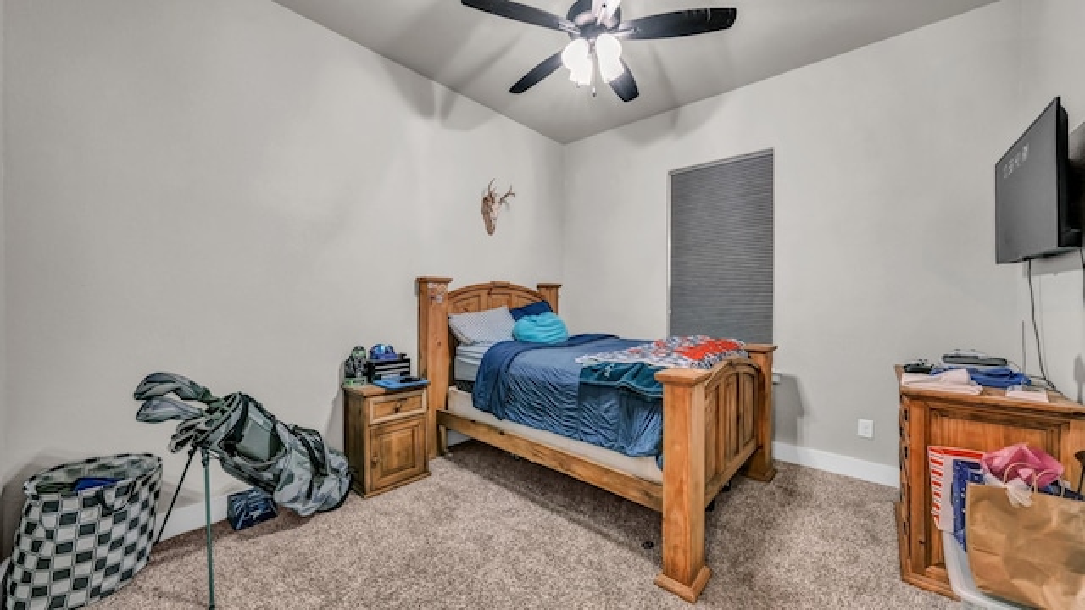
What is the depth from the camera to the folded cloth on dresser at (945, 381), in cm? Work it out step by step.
Edge pixels: (901, 378), (982, 387)
True size parallel to the image plane ≈ 34.5 cm
Size in pixels = √((982 − 901)² + (387 − 378)²) = 81 px
Focal length ≈ 410 px
Distance = focal length × true size / size in pixels = 410 × 34.5 / 81 = 174.6 cm
